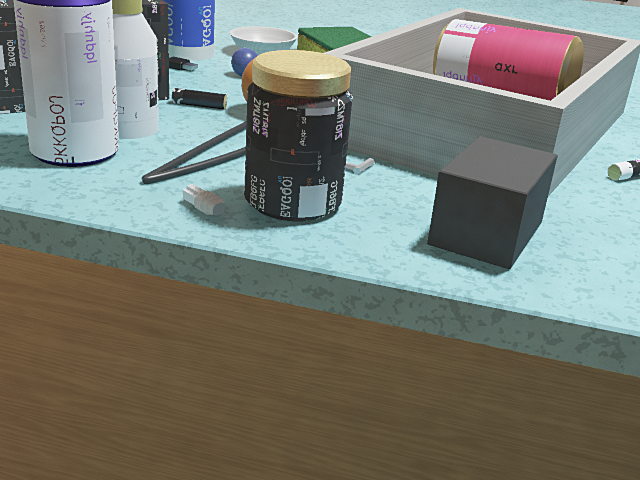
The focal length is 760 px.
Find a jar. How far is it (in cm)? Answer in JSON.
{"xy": [297, 134], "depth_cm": 47.9}
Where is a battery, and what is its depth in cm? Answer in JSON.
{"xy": [199, 98], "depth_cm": 70.3}
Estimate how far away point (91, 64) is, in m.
0.536
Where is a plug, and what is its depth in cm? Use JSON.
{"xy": [204, 200], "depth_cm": 50.7}
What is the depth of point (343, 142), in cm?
50.1
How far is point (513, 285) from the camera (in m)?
0.460
